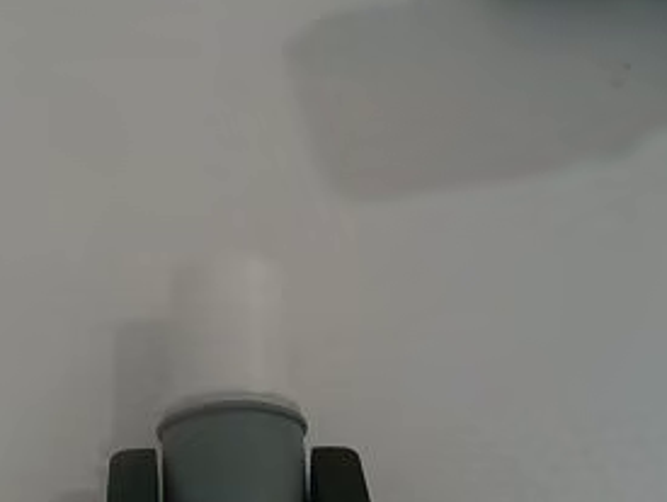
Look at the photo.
Say whether the white-tipped grey plastic cuff at (231, 454) sits closer to the lens than pixel (517, 88) does. Reply YES or NO.
YES
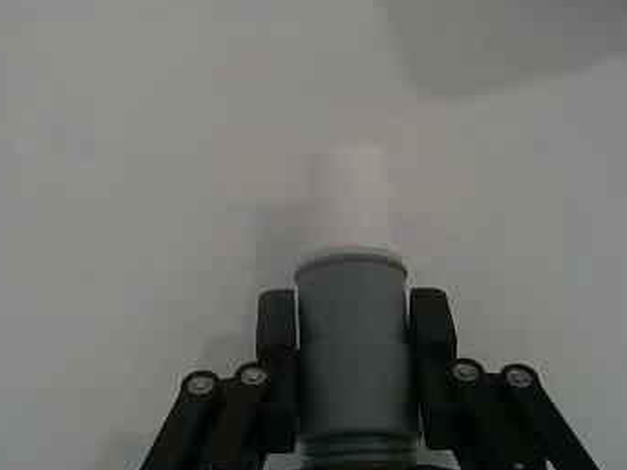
Say whether pixel (531, 15) sits closer to the lens than pixel (521, 282) does. Reply YES or NO.
NO
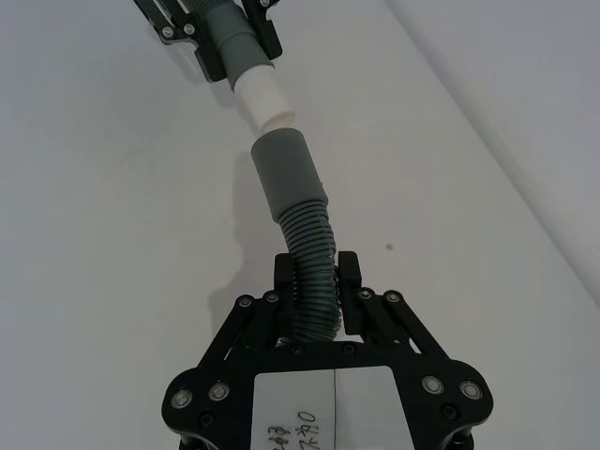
Say whether the ribbed hose at (314, 263) sits closer to the lens than pixel (252, 424) does. Reply YES or NO.
NO
